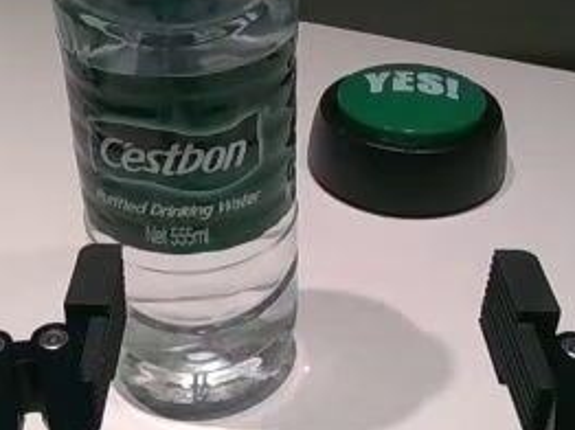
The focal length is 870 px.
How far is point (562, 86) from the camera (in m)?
0.454
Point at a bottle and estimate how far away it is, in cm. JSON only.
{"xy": [181, 47], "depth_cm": 20.2}
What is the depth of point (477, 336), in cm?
29.9
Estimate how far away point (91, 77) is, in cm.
21.1
